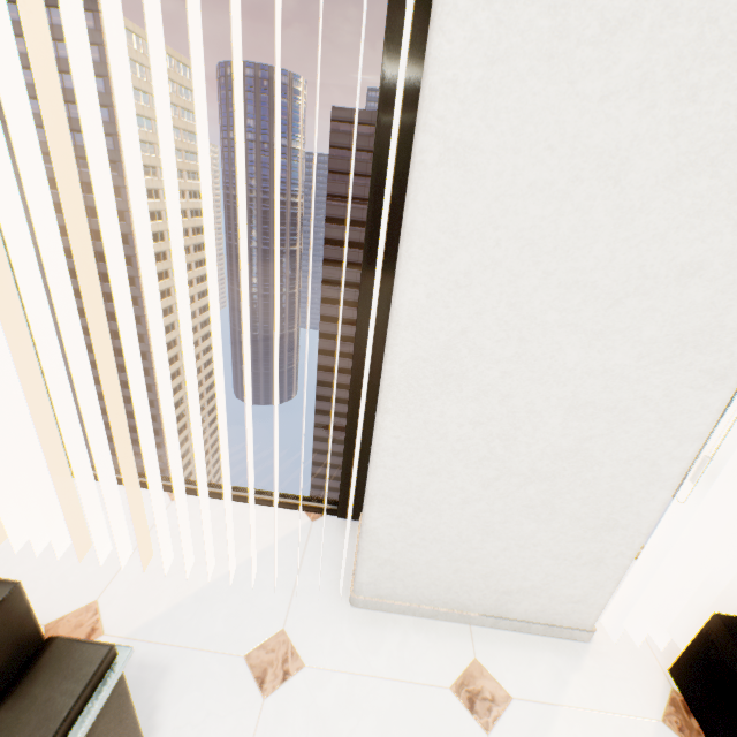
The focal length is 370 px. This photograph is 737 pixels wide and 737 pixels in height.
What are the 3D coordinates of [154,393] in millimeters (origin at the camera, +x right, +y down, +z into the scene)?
(-41593, 4821, 71750)

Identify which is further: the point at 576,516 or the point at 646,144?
the point at 576,516

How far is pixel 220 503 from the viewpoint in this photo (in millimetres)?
1958

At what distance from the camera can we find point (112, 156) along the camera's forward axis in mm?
54875

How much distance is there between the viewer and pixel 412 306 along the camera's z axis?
3.31ft

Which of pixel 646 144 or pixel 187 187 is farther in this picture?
pixel 187 187

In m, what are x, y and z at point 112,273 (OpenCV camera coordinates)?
(-43.39, -16.09, 62.41)

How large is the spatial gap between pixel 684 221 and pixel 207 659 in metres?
1.97

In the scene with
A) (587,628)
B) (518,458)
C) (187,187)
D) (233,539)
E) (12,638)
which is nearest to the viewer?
(12,638)

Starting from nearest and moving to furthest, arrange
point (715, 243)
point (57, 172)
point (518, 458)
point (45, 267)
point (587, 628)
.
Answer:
point (715, 243)
point (518, 458)
point (587, 628)
point (57, 172)
point (45, 267)

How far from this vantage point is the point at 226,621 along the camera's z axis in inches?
56.7

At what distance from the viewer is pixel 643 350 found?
101 cm

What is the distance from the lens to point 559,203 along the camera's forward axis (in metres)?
0.88

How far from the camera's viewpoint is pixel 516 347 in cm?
103

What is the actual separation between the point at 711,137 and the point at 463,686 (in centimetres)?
178

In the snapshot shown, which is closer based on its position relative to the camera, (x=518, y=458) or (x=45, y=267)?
(x=518, y=458)

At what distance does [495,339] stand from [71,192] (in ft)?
256

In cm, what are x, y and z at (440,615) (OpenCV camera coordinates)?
(30, 102, 153)

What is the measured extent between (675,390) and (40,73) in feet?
262

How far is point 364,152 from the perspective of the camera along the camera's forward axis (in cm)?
5034

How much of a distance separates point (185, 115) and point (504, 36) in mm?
89552

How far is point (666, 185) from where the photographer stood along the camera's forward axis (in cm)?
85

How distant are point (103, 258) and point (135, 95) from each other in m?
25.4
